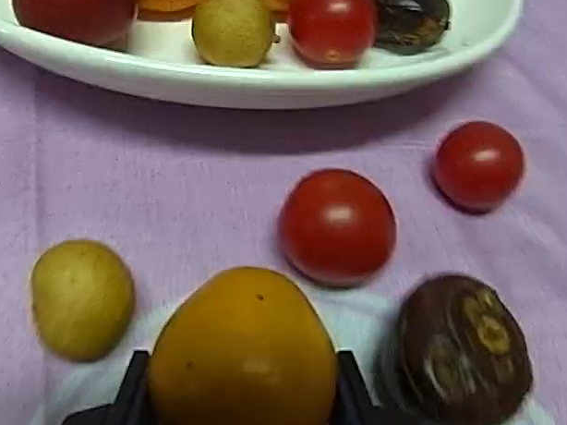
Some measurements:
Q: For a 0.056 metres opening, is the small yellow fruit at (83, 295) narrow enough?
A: Yes
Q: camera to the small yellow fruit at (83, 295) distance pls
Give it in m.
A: 0.119
